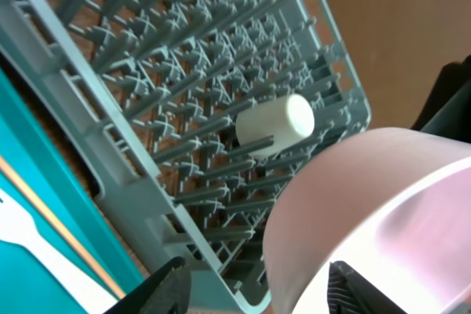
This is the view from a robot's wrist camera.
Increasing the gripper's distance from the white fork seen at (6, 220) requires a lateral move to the right.
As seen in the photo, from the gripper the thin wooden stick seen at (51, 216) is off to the left.
